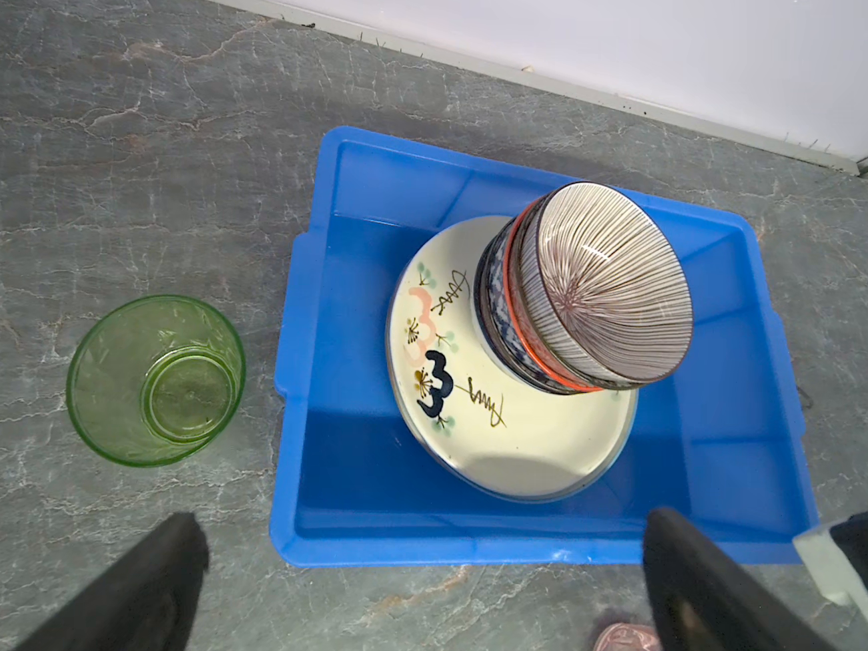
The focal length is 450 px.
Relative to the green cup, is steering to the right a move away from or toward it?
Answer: away from
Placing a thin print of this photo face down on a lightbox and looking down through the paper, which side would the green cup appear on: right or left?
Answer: right
